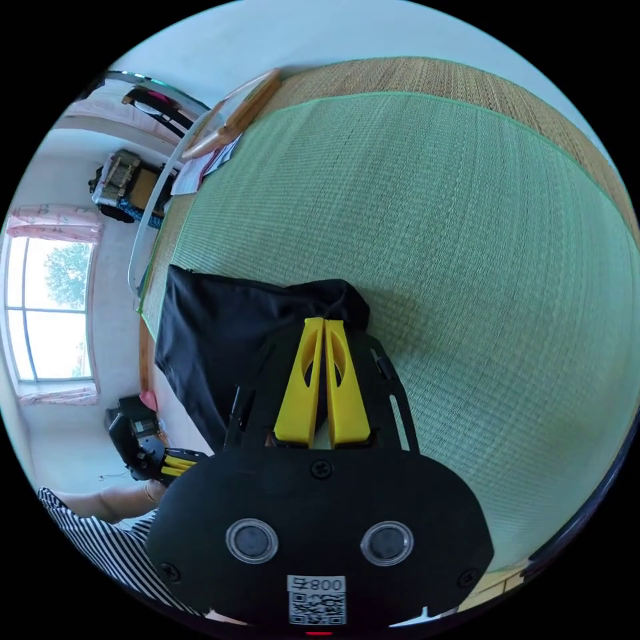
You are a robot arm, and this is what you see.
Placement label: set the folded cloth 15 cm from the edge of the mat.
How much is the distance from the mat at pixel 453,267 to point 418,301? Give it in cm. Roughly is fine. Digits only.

7

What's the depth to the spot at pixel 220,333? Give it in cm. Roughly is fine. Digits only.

34

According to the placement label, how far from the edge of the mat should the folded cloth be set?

15 cm

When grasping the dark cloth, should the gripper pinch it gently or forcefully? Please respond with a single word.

Gently

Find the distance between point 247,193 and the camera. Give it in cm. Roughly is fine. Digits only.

38

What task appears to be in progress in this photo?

A piece of black fabric is apparently being handled with grippers, possibly to fold or arrange it.

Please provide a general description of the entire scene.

The photo shows a room viewed through a fisheye lens, with a large green woven surface filling much of the view and a black gripper with yellow jaws in the foreground. A black cloth lies by the gripper, and a bright window with pink curtains is on the left. At the lower left, a person in a striped garment is partly visible beside a second device with yellow jaws.

